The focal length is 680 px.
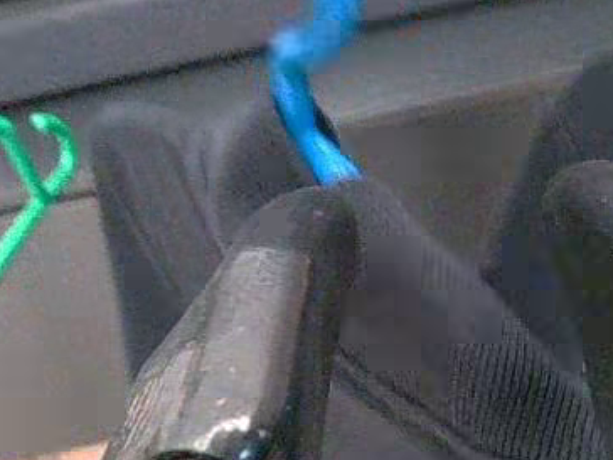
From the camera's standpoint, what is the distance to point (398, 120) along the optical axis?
552 millimetres

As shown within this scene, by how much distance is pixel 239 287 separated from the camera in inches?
2.68

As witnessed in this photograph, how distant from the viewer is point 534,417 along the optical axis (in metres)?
0.102

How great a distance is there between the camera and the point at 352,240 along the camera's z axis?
91 millimetres

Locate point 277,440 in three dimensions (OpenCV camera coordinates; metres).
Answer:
(-0.003, 0.018, 0.059)

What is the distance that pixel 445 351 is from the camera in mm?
109

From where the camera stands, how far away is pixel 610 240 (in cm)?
7.5

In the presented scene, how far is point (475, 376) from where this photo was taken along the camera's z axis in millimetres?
107

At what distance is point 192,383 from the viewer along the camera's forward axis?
61mm

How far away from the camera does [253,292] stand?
0.067 metres
